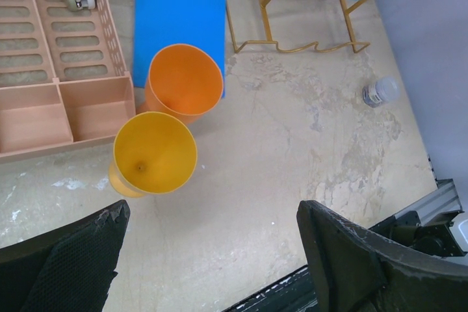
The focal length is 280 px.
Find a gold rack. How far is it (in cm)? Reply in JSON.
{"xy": [347, 19], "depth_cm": 68.4}
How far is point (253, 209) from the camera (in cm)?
49.8
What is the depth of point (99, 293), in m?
0.115
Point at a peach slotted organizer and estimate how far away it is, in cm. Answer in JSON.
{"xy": [44, 97], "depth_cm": 34.0}
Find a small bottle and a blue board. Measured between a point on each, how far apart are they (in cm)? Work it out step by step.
Small bottle: pixel (381, 92), depth: about 63.9 cm
Blue board: pixel (173, 22), depth: about 47.9 cm
Offset in the image plane: about 45.3 cm
Depth offset = 63.9 - 47.9 = 16.0 cm
Straight-line distance = sqrt(offset in the image plane^2 + depth offset^2) = sqrt(45.3^2 + 16.0^2) = 48.0 cm
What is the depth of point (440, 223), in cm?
50.7
